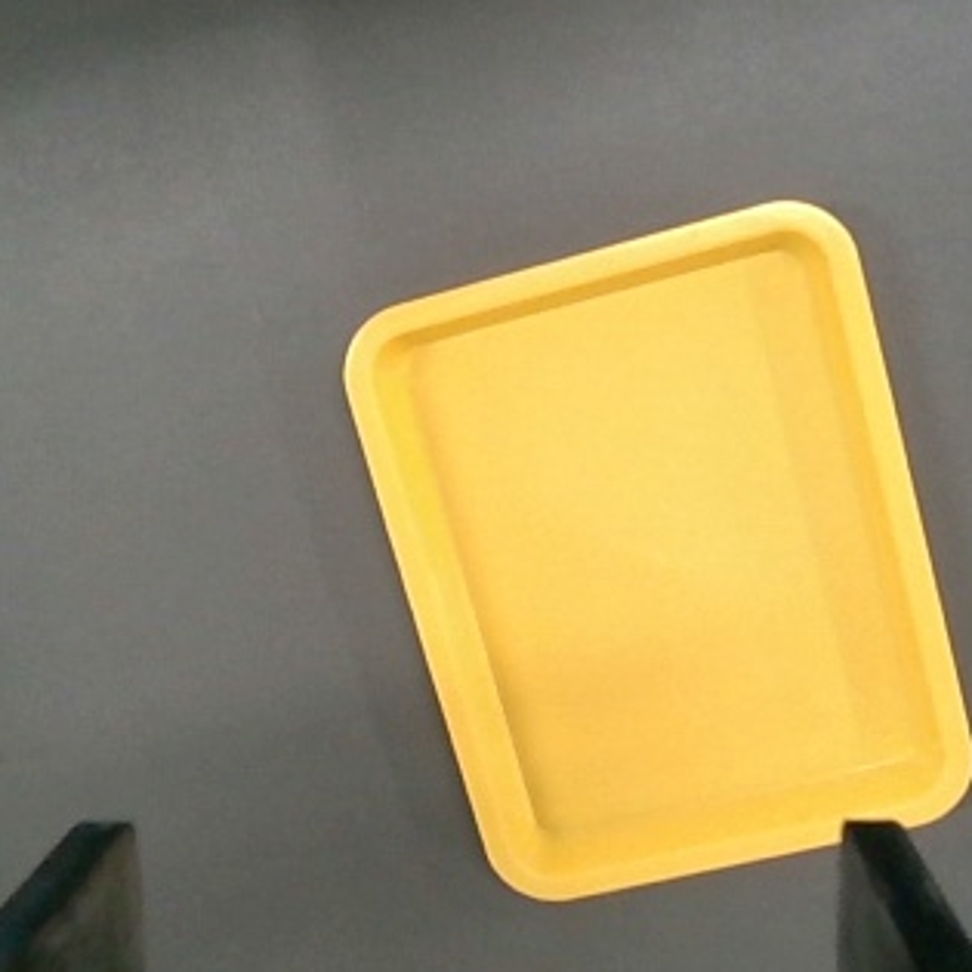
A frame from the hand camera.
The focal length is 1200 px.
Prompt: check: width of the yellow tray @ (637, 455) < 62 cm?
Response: yes

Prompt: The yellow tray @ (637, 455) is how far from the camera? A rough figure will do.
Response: I'd say 64 cm.

